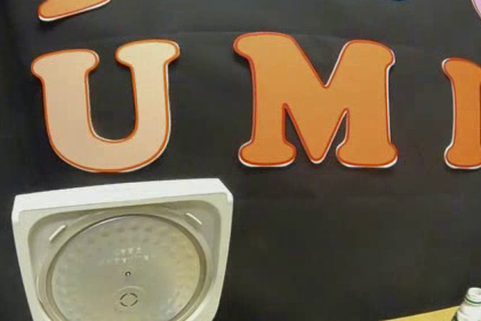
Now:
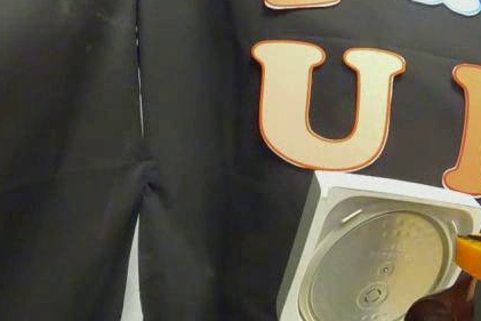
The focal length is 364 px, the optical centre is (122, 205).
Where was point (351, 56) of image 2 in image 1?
[123, 53]
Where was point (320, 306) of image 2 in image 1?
[77, 318]
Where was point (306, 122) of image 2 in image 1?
[90, 128]
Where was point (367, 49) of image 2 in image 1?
[139, 42]
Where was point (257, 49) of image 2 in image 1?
[35, 65]
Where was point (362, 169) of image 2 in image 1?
[153, 163]
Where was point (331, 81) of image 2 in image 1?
[108, 82]
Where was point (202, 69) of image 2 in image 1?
out of view
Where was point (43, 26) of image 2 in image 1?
out of view
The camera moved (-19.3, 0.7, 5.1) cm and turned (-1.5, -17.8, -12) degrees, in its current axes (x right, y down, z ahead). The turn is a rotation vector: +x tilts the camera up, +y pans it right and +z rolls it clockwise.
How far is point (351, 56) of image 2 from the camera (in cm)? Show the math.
Same point in image 1: (123, 53)
Lens distortion: too large to triangulate
Estimated depth ~ 61.1 cm
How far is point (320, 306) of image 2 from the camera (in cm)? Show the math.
Same point in image 1: (77, 318)
Lens distortion: too large to triangulate
Estimated depth ~ 38.6 cm
